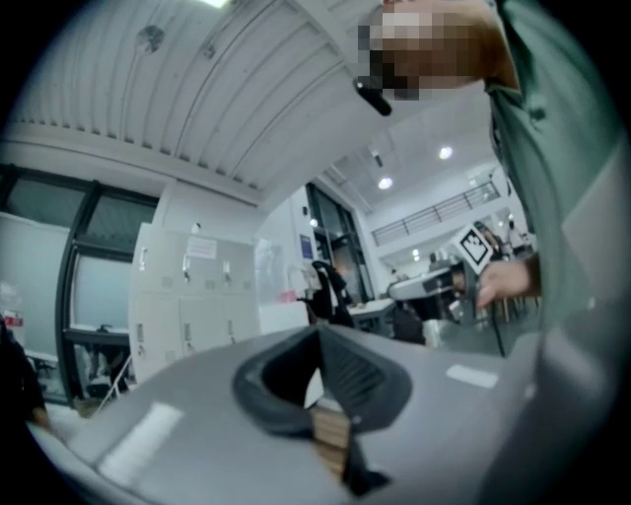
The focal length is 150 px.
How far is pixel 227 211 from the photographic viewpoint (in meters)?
1.662

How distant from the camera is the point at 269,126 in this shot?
3.918ft

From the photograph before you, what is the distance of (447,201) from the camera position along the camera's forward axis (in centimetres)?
483.8

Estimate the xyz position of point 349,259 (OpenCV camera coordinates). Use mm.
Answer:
(762, 164, 3437)

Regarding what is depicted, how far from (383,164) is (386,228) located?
281.8 centimetres

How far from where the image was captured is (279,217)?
2375mm

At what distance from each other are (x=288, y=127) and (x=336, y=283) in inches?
83.02

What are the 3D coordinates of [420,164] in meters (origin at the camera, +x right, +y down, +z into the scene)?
(4.048, -3.477, 4.634)

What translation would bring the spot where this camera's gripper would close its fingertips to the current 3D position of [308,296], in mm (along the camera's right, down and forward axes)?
(-121, 504, 1751)

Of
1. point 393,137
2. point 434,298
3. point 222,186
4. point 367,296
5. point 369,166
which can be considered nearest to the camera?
point 434,298

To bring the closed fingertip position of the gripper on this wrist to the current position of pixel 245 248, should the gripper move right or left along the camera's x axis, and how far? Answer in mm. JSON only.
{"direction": "left", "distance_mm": 634}

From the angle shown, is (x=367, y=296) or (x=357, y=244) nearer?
(x=367, y=296)

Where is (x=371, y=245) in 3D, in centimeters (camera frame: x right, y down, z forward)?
(230.8, -33.3, 612.4)

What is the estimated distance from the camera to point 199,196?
55.43 inches

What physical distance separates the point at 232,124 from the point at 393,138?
15.719 feet

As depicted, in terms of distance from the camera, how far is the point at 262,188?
1.999 metres

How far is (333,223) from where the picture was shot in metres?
4.889

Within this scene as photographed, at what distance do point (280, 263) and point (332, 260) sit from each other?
2.260 meters

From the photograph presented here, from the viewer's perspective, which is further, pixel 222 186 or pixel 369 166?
pixel 369 166

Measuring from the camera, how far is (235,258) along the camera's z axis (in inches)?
44.02

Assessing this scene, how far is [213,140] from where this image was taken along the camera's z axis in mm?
1157

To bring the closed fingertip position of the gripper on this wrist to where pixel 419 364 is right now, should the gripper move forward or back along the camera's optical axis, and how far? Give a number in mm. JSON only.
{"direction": "back", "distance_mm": 65}

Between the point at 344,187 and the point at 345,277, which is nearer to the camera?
the point at 345,277

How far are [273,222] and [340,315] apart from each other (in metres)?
1.721

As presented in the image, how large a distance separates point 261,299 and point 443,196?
24.130 ft

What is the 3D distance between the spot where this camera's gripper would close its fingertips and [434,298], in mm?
223

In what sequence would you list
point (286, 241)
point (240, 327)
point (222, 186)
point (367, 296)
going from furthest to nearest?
point (367, 296)
point (286, 241)
point (222, 186)
point (240, 327)
